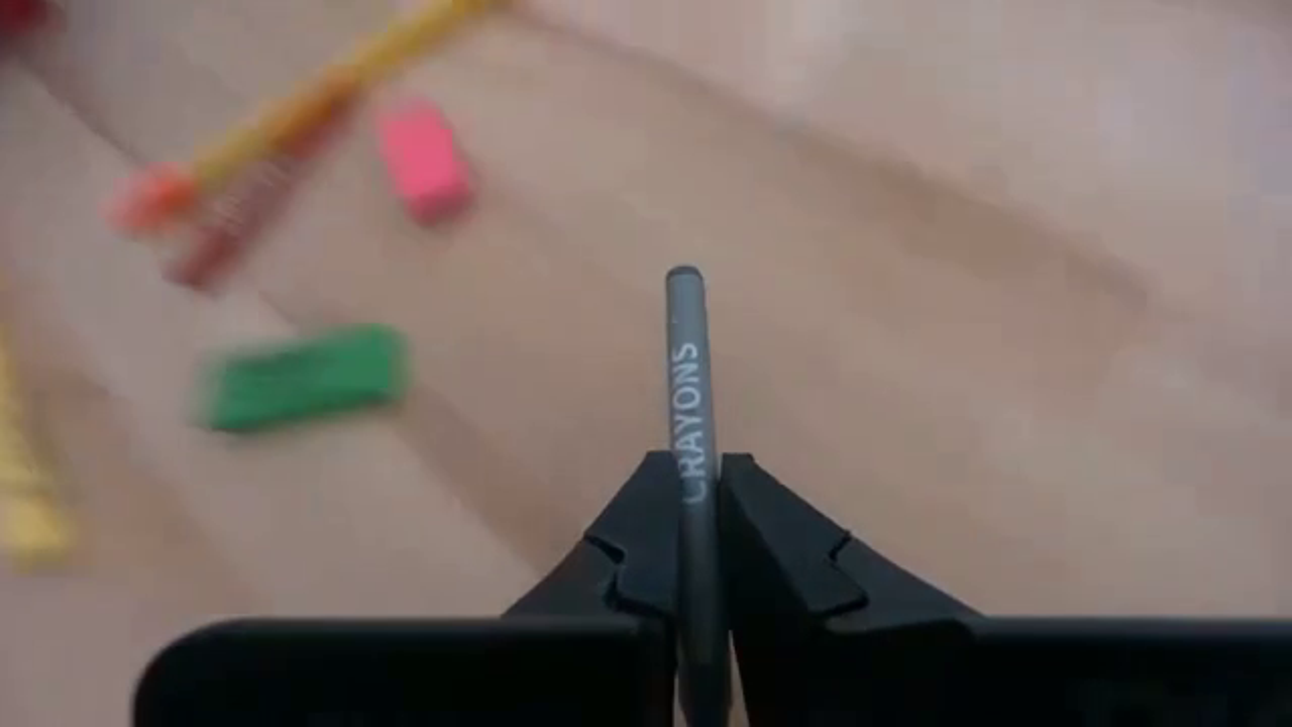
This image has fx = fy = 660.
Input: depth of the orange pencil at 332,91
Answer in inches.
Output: 8.9in
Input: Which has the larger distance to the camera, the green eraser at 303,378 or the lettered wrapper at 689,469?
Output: the green eraser
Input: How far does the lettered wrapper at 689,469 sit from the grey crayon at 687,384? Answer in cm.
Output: 1.6cm
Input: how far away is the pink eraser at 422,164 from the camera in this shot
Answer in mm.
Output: 195mm
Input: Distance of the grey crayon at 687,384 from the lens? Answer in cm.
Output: 11.2cm
